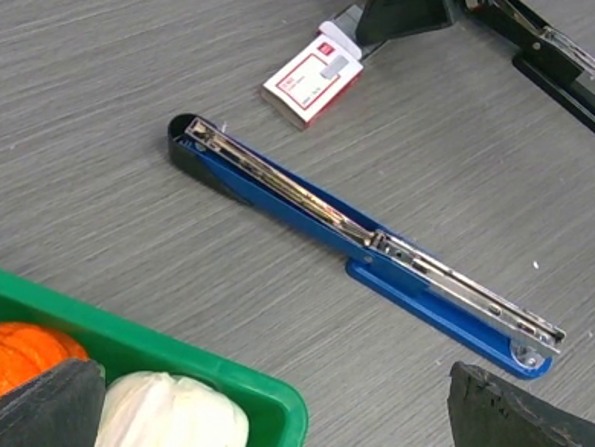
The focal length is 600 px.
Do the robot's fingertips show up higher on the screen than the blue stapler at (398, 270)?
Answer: no
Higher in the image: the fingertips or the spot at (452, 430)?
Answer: the fingertips
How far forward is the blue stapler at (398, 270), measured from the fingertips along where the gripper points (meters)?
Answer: 0.170
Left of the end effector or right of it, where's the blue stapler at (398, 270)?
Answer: right
